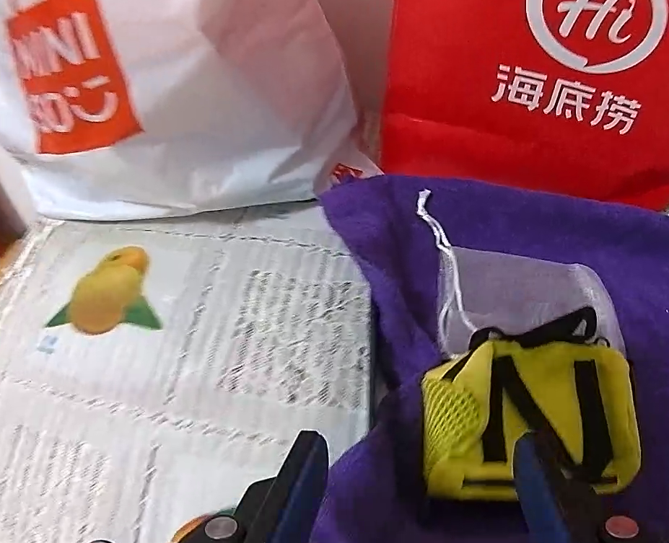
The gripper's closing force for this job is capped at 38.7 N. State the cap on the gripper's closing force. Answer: 38.7 N
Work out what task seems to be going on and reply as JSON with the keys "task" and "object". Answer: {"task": "possibly picking up or moving a small bag", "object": "yellow and black mini bag"}
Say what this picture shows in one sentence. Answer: A gripper reaches toward a small yellow and black bag and a sheer white drawstring pouch on a purple cloth, with a white bag and a red bag standing behind.
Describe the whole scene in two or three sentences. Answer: A surface with a fruit-print cover is partly draped with a purple cloth, on which a small yellow bag with black straps and a sheer drawstring pouch rest. Behind them stand a white Miniso bag on the left and a red bag with white Chinese characters on the right. Two dark gripper fingers reach in from the bottom edge.
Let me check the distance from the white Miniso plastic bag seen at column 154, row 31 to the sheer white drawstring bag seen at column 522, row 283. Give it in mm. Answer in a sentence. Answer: distance from the white Miniso plastic bag seen at column 154, row 31 to the sheer white drawstring bag seen at column 522, row 283 is roughly 233 mm
